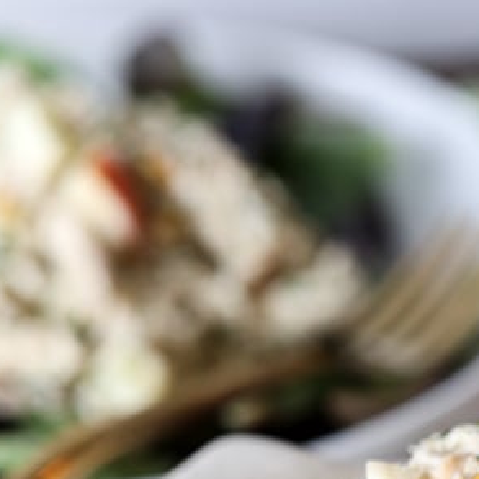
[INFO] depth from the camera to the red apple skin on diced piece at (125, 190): 62 centimeters
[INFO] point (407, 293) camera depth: 65 centimeters
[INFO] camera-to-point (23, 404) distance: 60 centimeters
